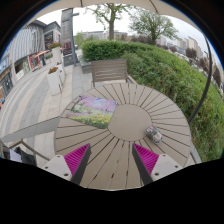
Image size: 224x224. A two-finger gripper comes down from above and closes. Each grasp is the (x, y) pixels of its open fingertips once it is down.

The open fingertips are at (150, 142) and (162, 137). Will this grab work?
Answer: Yes

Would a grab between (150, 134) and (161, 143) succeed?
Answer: No

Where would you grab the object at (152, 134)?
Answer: [[149, 142], [163, 137]]

